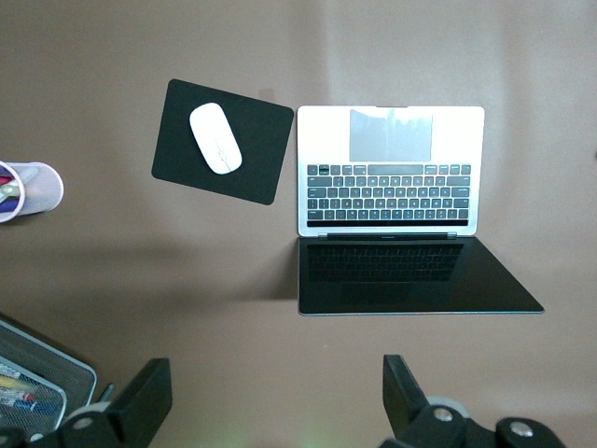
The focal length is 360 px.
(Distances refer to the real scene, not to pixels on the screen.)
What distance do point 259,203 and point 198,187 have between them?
10.6 centimetres

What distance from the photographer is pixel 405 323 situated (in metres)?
0.642

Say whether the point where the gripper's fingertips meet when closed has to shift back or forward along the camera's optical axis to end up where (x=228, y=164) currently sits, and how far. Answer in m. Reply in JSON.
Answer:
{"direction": "forward", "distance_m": 0.420}

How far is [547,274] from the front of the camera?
2.069ft

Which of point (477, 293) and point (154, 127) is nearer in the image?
point (477, 293)

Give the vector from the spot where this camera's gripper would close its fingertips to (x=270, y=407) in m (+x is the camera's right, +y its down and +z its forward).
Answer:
(-0.048, 0.269, 0.500)

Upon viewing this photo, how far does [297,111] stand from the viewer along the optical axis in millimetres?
587

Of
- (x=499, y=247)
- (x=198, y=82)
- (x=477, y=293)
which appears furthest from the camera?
(x=499, y=247)

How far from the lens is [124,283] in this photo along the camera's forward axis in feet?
2.057

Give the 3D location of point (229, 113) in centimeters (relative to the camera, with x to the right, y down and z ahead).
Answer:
(-11.6, -18.6, 58.5)

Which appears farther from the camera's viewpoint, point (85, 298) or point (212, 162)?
point (85, 298)

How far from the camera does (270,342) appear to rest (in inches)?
25.40

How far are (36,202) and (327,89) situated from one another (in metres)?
0.489

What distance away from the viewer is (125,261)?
2.039 feet

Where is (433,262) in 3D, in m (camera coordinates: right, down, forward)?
(0.192, 0.050, 0.525)

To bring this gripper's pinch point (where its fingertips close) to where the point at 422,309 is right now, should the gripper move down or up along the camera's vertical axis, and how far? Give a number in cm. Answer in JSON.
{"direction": "down", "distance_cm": 3.2}

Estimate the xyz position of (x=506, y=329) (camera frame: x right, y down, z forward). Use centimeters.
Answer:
(37.0, 18.2, 64.5)

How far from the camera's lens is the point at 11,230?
0.612 metres

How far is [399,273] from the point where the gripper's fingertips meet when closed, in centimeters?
36.3

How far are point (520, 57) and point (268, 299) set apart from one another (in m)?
0.576

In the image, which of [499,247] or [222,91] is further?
[499,247]

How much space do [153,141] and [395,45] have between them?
1.384ft

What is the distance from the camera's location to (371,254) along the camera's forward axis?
0.551m

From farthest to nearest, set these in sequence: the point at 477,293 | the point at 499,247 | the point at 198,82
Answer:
the point at 499,247
the point at 198,82
the point at 477,293

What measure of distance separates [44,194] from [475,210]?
0.700 metres

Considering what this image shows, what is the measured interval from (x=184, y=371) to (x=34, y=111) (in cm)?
50.7

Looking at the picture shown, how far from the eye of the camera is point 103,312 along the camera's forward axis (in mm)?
635
